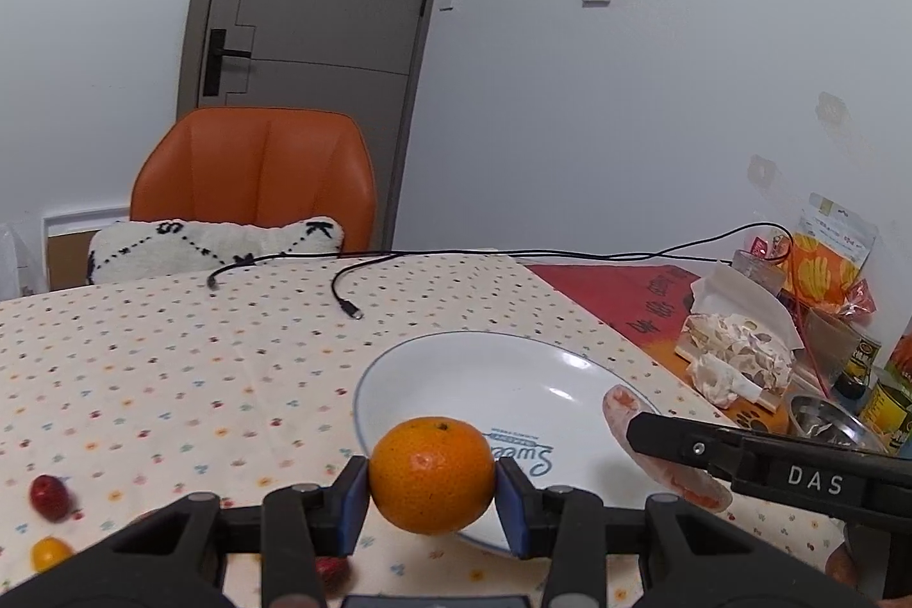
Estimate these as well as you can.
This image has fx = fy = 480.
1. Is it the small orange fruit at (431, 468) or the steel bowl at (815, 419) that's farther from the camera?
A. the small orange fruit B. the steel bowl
B. the steel bowl
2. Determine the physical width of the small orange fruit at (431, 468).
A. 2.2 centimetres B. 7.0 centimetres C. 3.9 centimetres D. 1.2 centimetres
C. 3.9 centimetres
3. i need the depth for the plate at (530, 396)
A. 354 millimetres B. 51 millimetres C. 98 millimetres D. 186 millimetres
A. 354 millimetres
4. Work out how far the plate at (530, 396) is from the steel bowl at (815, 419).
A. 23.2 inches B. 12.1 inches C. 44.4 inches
B. 12.1 inches
